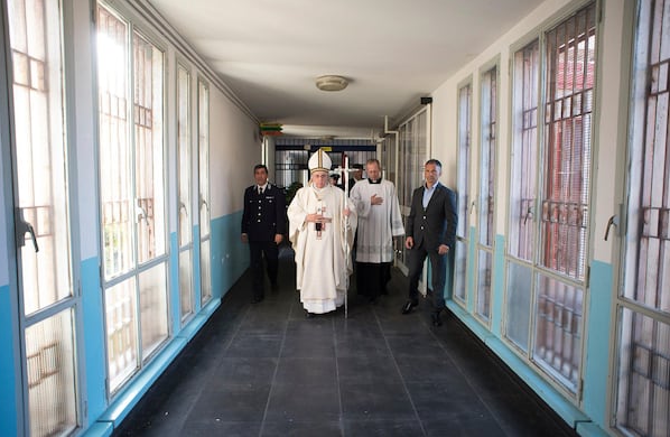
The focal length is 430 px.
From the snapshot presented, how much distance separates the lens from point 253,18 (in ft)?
9.72

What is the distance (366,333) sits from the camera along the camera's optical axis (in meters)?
3.89

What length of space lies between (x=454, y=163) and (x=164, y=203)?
2.86 metres

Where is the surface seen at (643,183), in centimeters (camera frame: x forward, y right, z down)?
(194, 141, -16)

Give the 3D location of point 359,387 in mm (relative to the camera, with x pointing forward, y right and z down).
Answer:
(2837, 161, 1124)

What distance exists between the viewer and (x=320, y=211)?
14.6 ft

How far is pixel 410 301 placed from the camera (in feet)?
14.6

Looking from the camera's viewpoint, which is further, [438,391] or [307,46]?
[307,46]

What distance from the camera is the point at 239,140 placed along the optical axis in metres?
6.10

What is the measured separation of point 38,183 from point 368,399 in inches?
83.8

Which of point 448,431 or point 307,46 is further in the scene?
point 307,46

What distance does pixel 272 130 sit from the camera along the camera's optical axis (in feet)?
26.5

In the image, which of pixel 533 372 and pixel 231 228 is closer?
pixel 533 372

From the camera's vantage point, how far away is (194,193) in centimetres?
390

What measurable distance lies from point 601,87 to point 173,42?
2890 mm

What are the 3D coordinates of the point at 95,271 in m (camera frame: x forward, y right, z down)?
(2.15, -1.21, 0.27)

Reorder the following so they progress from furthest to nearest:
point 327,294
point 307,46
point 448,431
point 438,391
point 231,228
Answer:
point 231,228 > point 327,294 > point 307,46 > point 438,391 > point 448,431

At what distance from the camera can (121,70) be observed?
2.54 metres

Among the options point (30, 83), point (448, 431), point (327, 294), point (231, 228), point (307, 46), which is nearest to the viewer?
point (30, 83)

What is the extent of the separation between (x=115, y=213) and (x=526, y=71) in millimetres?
2943

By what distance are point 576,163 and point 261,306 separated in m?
3.40

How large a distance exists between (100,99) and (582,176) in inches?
108

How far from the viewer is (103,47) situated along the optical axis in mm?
2374
